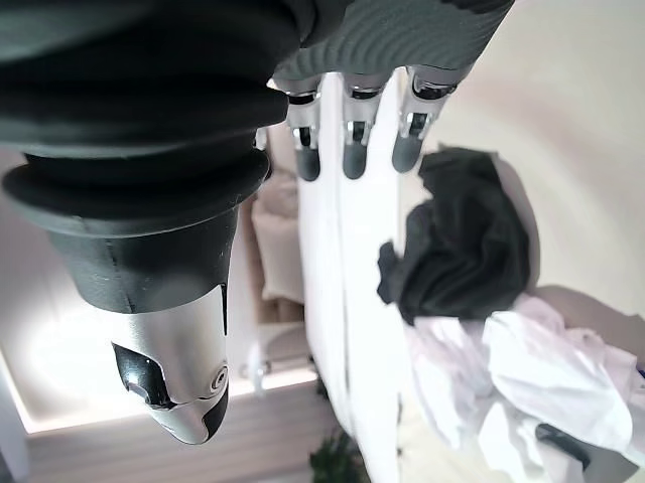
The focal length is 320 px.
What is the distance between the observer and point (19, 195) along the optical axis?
4.8 centimetres

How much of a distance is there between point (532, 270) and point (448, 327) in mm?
120

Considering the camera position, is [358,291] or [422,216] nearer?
[422,216]

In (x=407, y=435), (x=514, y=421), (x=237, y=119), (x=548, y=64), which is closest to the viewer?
(x=237, y=119)

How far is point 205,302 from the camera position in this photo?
68 millimetres

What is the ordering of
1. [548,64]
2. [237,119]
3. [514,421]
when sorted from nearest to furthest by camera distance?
[237,119] → [548,64] → [514,421]

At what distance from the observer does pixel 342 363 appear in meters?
1.05

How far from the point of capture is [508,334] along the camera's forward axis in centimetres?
36.9

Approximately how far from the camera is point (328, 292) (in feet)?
3.50

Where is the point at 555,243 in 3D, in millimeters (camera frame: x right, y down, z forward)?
(265, -11, 347)

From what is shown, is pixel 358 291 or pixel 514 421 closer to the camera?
pixel 514 421

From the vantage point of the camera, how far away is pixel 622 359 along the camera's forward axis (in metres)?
0.32

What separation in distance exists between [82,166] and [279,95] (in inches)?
1.50

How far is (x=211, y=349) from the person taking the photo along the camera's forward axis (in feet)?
0.25

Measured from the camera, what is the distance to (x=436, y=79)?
0.350 ft

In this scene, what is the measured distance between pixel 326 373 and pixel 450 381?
2.871 feet

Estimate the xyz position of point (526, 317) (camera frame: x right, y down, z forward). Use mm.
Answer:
(243, 73, 361)

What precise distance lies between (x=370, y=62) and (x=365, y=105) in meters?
0.04

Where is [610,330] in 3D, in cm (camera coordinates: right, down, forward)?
(30.3, 7.9, 32.2)

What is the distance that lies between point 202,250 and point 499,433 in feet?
1.69

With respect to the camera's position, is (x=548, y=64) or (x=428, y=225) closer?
(x=548, y=64)

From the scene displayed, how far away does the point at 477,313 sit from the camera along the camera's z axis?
408 mm

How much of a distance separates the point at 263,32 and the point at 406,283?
1.504 ft
